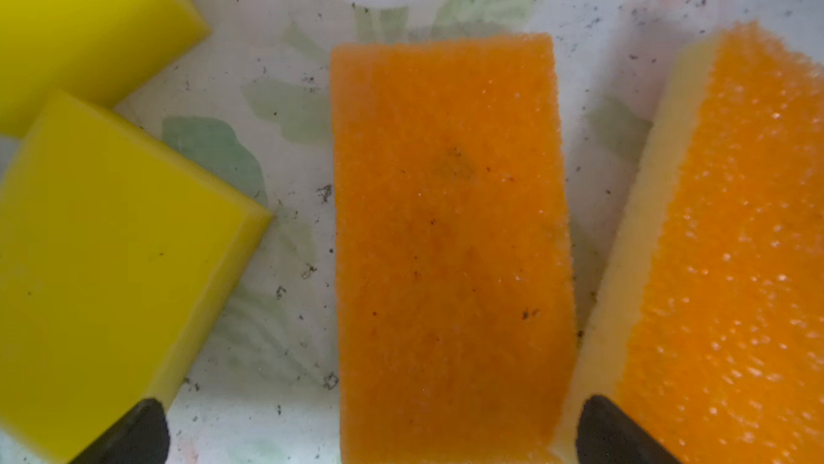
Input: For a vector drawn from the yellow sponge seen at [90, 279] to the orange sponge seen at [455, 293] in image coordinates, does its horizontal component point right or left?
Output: right
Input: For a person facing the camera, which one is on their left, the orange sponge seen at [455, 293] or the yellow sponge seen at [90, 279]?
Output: the orange sponge
